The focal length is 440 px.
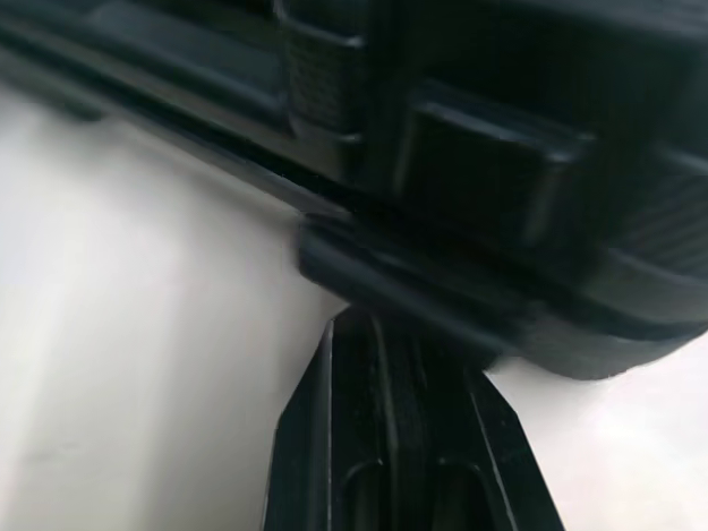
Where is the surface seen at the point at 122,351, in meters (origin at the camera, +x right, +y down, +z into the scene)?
(-0.051, 0.019, 0.097)

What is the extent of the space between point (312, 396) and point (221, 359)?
3.7 cm

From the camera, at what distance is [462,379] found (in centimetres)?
6.7

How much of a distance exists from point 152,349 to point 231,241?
3.0 centimetres

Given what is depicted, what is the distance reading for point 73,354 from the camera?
98 mm

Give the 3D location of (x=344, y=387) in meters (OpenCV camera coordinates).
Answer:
(-0.001, 0.017, 0.063)

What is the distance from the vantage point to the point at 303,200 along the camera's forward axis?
0.07 meters

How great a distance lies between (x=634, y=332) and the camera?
0.06 meters

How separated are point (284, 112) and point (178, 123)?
2.4 cm

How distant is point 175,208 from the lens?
0.371 ft

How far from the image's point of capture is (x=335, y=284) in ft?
0.21

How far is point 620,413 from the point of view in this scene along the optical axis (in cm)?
8.3

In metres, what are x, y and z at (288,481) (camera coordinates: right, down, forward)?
(-0.008, 0.027, 0.055)

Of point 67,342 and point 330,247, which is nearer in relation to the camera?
point 330,247

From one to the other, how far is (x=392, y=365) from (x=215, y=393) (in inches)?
1.68

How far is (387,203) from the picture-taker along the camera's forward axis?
59 mm

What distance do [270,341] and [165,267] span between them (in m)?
0.03

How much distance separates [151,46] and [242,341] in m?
0.06

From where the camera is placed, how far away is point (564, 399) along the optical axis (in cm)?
8.4

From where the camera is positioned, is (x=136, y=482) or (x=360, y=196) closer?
(x=360, y=196)
